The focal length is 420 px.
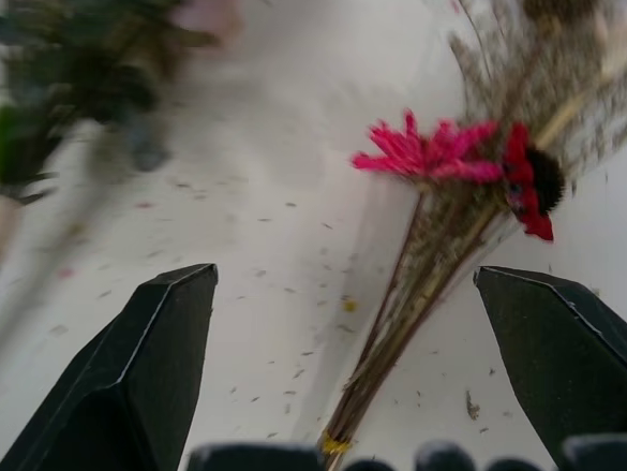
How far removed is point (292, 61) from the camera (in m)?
0.212

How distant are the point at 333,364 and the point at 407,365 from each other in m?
0.034

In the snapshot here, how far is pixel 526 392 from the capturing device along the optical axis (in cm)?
8.4

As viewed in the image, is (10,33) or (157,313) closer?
(157,313)

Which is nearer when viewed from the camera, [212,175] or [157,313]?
[157,313]

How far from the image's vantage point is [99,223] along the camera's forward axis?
0.178 metres

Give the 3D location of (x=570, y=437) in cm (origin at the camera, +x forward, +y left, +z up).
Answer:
(7.1, -4.3, -3.4)

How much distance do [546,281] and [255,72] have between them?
0.171m

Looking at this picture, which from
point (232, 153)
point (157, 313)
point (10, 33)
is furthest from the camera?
point (232, 153)

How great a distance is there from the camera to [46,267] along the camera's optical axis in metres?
0.170

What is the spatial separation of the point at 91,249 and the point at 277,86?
4.47 inches

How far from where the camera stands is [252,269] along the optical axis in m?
0.187

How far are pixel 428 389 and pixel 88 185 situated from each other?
0.567ft

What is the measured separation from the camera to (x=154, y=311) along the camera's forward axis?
70mm

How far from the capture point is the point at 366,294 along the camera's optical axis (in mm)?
193

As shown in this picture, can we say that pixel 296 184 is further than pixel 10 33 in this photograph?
Yes

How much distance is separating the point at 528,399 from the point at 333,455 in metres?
0.114

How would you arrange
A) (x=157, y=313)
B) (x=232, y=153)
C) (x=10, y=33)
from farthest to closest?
(x=232, y=153), (x=10, y=33), (x=157, y=313)

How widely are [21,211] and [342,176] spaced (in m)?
0.139

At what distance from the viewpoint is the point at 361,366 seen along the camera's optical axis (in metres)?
0.185

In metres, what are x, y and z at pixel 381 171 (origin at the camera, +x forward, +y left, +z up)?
(0.205, -0.033, 0.031)

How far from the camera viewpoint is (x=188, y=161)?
19.1 cm

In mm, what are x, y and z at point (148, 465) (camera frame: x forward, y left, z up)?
(64, 25, -35)
